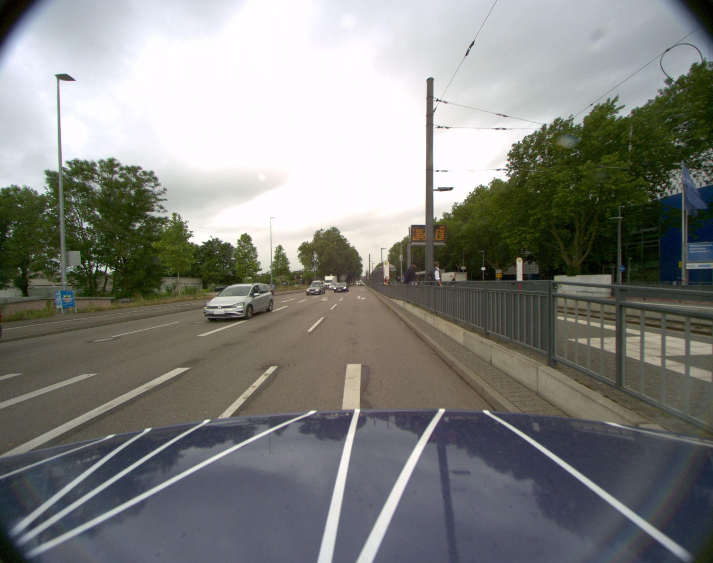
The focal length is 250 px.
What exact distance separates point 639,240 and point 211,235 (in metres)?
105

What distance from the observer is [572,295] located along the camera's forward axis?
56.1ft

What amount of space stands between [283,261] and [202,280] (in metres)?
38.5

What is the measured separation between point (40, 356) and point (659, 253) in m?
70.8

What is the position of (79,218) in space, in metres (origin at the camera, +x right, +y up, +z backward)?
(-31.02, 7.33, -27.94)

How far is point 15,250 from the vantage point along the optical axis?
970 inches

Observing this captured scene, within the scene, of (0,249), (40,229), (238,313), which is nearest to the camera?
(238,313)

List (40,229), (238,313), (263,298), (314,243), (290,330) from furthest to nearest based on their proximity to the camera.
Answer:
(314,243), (40,229), (263,298), (238,313), (290,330)

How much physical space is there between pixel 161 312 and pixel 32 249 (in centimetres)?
2368

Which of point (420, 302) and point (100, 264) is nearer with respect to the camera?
point (420, 302)

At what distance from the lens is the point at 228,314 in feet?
32.9

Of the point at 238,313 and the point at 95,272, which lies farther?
the point at 95,272

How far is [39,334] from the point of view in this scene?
29.2 ft

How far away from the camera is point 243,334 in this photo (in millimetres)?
8287

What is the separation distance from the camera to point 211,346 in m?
6.73

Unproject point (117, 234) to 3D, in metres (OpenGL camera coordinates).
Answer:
(-27.52, 5.72, -28.72)

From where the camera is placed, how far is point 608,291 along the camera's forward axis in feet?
48.2

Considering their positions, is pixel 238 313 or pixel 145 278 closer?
pixel 238 313

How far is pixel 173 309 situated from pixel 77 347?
9.76 m

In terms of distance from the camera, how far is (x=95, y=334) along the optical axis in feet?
30.2

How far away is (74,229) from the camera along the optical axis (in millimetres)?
29156

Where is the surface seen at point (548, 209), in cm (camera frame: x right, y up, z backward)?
(2193, 855, -2883)

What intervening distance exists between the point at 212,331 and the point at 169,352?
103 inches
